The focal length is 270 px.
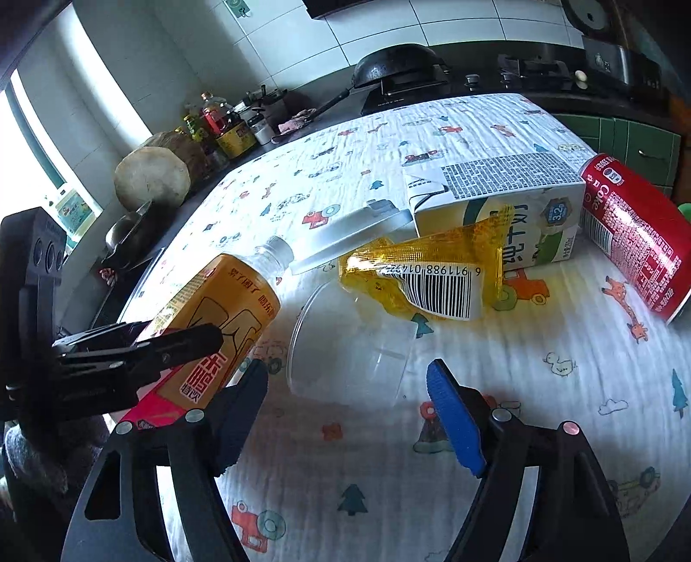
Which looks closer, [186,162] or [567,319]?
[567,319]

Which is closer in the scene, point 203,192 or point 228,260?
point 228,260

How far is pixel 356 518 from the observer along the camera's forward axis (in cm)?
10.2

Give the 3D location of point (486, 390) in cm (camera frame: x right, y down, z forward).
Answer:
(7.4, 5.0, 11.9)

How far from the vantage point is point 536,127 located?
0.24 metres

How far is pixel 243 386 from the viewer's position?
0.09 m

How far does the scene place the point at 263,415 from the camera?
0.16m

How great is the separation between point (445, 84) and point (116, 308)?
110.6 cm

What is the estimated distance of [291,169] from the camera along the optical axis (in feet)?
1.42

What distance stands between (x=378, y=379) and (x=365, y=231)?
0.09m

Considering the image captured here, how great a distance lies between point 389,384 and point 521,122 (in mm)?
401

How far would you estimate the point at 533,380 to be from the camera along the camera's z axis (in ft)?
0.36

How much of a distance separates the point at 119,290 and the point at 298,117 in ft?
2.65

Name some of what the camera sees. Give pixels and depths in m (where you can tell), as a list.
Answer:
- wok (397, 69): 0.550 m
- white lid (345, 238): 0.144 m
- red Coke can (635, 233)
- barcode (432, 276): 0.115 m
- clear plastic cup (350, 350)
- milk carton (503, 199): 0.112 m

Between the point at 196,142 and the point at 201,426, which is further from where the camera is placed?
the point at 196,142

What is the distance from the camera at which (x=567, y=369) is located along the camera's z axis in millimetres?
102

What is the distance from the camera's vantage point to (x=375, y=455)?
0.12m

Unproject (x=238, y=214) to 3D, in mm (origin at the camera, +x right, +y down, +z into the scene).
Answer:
(-176, -133, 405)
